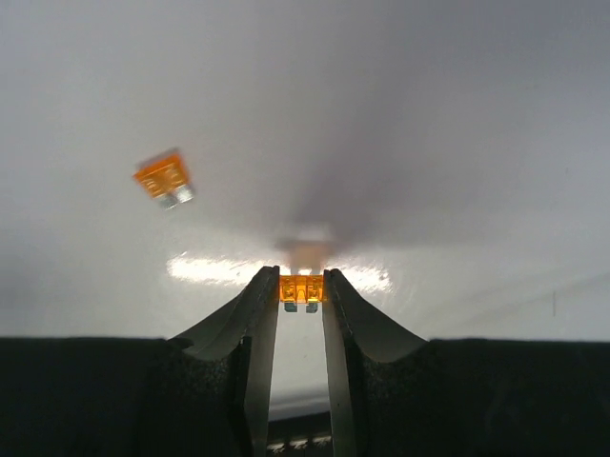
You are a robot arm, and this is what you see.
Q: Is the target, the tiny orange fuse at pixel x=164, y=180, left or right of where the fingers are?
A: left
Q: Is the tiny orange fuse at pixel x=164, y=180 still farther away than 4 centimetres along the line the tool tip is pointing?
A: no
